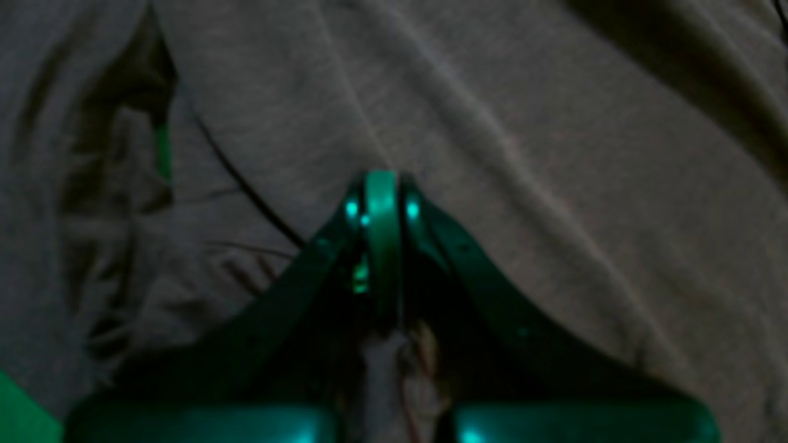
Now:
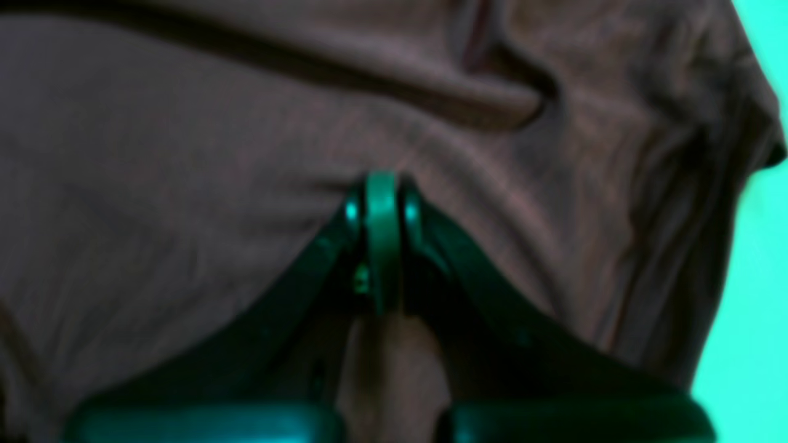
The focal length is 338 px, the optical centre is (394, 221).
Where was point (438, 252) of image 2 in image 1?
on the gripper
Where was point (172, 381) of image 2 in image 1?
on the gripper
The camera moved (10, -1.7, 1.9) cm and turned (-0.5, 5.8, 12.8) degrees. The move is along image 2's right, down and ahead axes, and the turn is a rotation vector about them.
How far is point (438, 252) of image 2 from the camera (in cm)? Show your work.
In image 1: it moves with the camera, so can't triangulate
Depth ≈ 8.1 cm
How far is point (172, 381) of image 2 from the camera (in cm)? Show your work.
In image 1: it moves with the camera, so can't triangulate
Depth ≈ 4.7 cm
